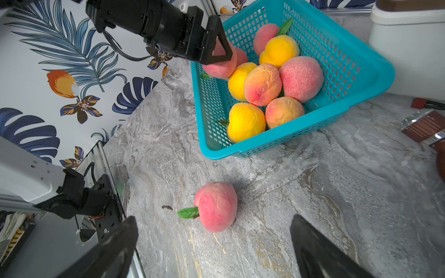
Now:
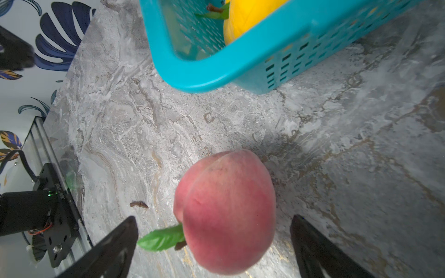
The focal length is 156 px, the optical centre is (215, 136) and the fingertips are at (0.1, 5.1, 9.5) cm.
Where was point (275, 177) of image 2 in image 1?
[242, 199]
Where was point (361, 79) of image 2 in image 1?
[282, 160]
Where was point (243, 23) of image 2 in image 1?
[234, 136]
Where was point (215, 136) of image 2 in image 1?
[217, 174]
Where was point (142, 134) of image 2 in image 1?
[175, 166]
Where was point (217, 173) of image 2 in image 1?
[214, 187]
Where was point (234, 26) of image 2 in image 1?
[231, 135]
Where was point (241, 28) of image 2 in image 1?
[232, 136]
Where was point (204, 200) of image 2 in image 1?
[208, 195]
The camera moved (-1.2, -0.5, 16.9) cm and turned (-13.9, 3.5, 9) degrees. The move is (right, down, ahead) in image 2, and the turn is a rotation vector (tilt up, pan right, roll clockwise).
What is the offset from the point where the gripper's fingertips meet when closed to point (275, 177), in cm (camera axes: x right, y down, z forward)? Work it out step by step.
Match in image 1: (242, 199)
Lens distortion: small
With the camera's turn undone = (242, 199) rotated by (13.9, -3.5, -9) degrees = (237, 154)
Shift in x = 237 - 275 = -38 px
Pixels from centre = 237 - 215 = 22 px
Depth = (focal length · move right - pixels from centre · move ahead) / shift = (156 · (-1.2) - 22 · 16.9) / (-38) = (-187.2 - 371.8) / (-38) = -559 / (-38) = 14.7 cm
Right of the camera ≈ 5.7 cm
Down from the camera ≈ 3.6 cm
From the fingertips = (right, down, depth) - fingertips = (5.7, 3.6, 14.7) - (0.1, 5.1, 9.5) = (5.6, -1.5, 5.2) cm
Between the fingers? no
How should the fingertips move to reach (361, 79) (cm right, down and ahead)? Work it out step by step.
Match in image 1: (282, 160)
Lens distortion: small
With the camera's turn undone = (282, 160) rotated by (13.9, -3.5, -9) degrees = (271, 112)
Shift in x = 271 - 361 = -90 px
Pixels from centre = 271 - 215 = 56 px
Depth = (focal length · move right - pixels from centre · move ahead) / shift = (156 · (-1.2) - 56 · 16.9) / (-90) = (-187.2 - 946.4) / (-90) = -1133.6 / (-90) = 12.6 cm
Right of the camera ≈ 11.9 cm
Down from the camera ≈ -4.3 cm
From the fingertips = (right, down, depth) - fingertips = (11.9, -4.3, 12.6) - (0.1, 5.1, 9.5) = (11.8, -9.4, 3.1) cm
Between the fingers? no
